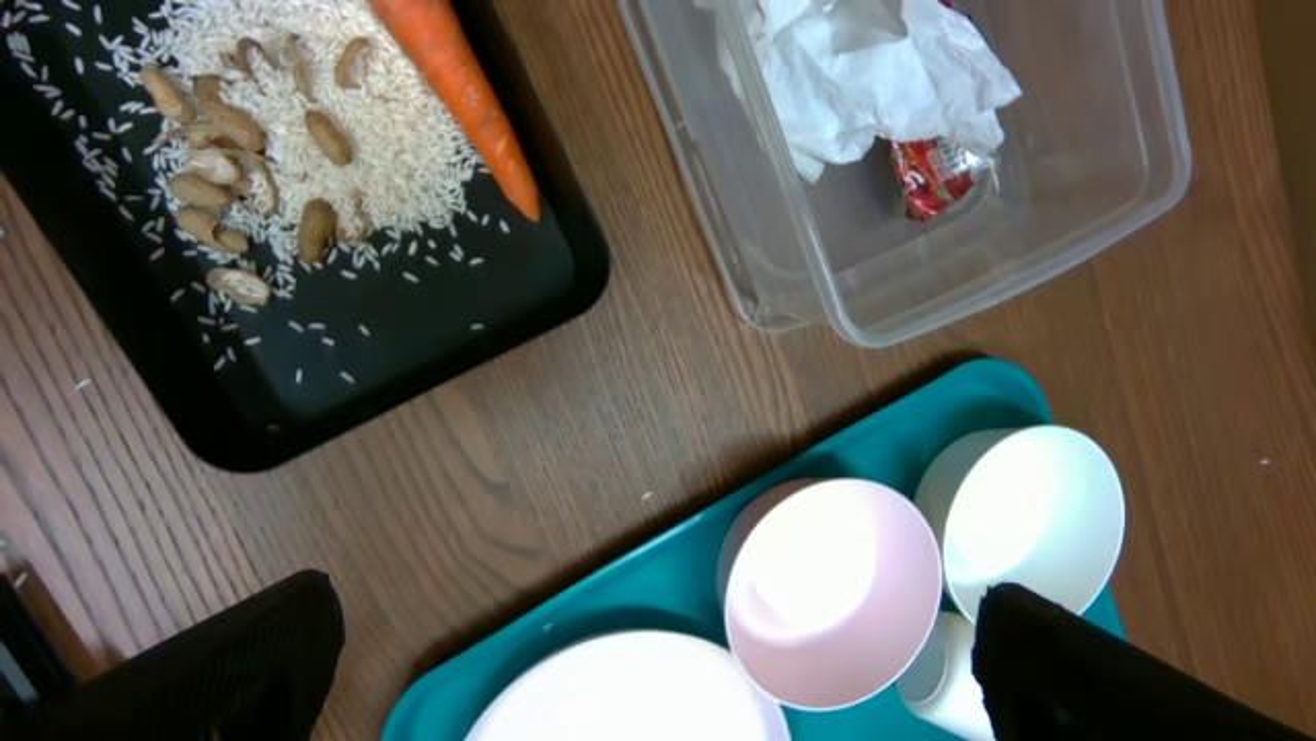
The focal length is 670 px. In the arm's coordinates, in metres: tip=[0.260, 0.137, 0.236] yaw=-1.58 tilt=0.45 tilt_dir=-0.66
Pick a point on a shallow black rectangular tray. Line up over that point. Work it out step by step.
Shallow black rectangular tray: at (253, 414)
Where the gripper would land: (519, 389)
Error right in the image ≈ -0.118 m
Error up in the image ≈ -0.009 m
Image right, in the arm's axes = (cos(yaw), sin(yaw)) = (cos(-1.58), sin(-1.58)) = (-0.009, -1.000)
Image up, in the arm's axes = (-sin(yaw), cos(yaw)) = (1.000, -0.009)
Move = error right × image right + error up × image up = -0.118 × (-0.009, -1.000) + (-0.009) × (1.000, -0.009) = (-0.008, 0.118) m
Goal = tip + move = (0.260, 0.137) + (-0.008, 0.118) = (0.252, 0.255) m
Distance to move = √((-0.008)² + 0.118²) = 0.118 m
Lined up already (within 0.02 m)? 0.118 ≥ 0.02, so no
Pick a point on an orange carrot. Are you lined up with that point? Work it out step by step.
Orange carrot: at (455, 79)
Where the gripper would land: (519, 389)
Error right in the image ≈ -0.027 m
Error up in the image ≈ 0.136 m
Image right, in the arm's axes = (cos(yaw), sin(yaw)) = (cos(-1.58), sin(-1.58)) = (-0.009, -1.000)
Image up, in the arm's axes = (-sin(yaw), cos(yaw)) = (1.000, -0.009)
Move = error right × image right + error up × image up = -0.027 × (-0.009, -1.000) + 0.136 × (1.000, -0.009) = (0.136, 0.026) m
Goal = tip + move = (0.260, 0.137) + (0.136, 0.026) = (0.396, 0.163) m
Distance to move = √(0.136² + 0.026²) = 0.138 m
Lined up (within 0.02 m)? 0.138 ≥ 0.02, so no
